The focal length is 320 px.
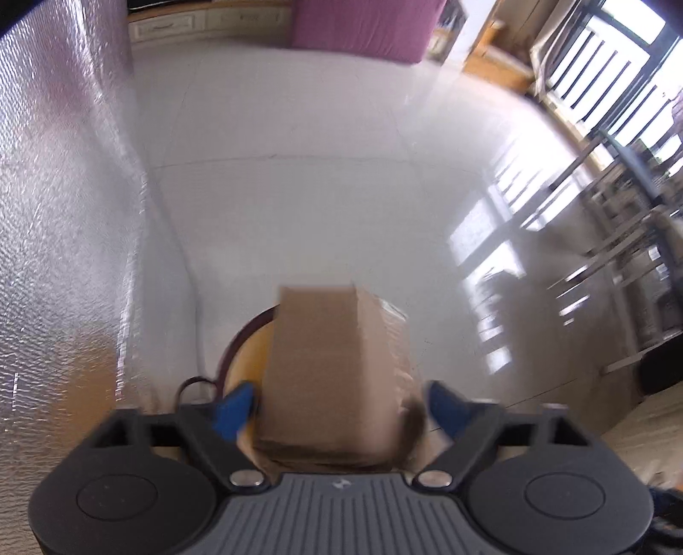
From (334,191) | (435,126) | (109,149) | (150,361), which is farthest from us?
(435,126)

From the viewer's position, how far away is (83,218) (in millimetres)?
185

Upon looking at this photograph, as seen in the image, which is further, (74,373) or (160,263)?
(160,263)

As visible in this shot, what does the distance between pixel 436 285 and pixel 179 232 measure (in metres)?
0.667

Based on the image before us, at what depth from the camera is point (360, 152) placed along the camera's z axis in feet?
3.110

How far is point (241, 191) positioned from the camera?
78.7 cm

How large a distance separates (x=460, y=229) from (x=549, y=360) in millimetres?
486

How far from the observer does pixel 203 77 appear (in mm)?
996

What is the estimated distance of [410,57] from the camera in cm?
132.4

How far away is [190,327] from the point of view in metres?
0.555

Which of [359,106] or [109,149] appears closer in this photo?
[109,149]

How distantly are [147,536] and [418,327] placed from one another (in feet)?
2.403

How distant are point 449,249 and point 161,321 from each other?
2.485 feet

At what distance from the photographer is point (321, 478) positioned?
63mm

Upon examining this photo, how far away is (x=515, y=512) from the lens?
4.8cm

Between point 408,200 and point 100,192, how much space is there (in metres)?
0.838

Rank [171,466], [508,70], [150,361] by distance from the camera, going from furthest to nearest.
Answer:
[508,70], [150,361], [171,466]

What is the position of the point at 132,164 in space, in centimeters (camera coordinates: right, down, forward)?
(-23.8, -16.7, 27.9)

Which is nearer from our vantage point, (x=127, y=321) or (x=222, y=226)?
(x=127, y=321)

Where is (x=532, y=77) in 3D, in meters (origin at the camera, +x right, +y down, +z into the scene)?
(1.418, -1.719, 1.544)

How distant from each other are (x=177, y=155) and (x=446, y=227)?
2.802ft

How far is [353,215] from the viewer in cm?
82.9

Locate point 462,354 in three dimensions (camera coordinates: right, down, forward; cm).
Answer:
(29.7, 10.8, 73.7)
